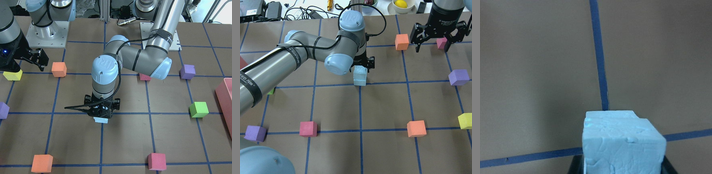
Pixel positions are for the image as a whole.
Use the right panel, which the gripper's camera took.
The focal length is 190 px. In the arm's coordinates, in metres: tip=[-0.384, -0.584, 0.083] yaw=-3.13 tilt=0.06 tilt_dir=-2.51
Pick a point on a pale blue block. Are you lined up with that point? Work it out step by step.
Pale blue block: pixel (623, 161)
Going straight down, the gripper lands at: (618, 164)
Error right in the picture: about 0.002 m
Error up in the picture: about 0.009 m
Picture right, in the arm's axes = (cos(yaw), sin(yaw)) = (cos(-3.13), sin(-3.13)) = (-1.000, -0.012)
Picture up, in the arm's axes = (-sin(yaw), cos(yaw)) = (0.012, -1.000)
Move = error right * picture right + error up * picture up = 0.002 * (-1.000, -0.012) + 0.009 * (0.012, -1.000) = (-0.002, -0.009) m
New position = tip + move = (-0.384, -0.584) + (-0.002, -0.009) = (-0.386, -0.593) m
Length of the move = sqrt((-0.002)^2 + (-0.009)^2) = 0.009 m
Lined up (within 0.02 m)? 0.009 < 0.02, so yes
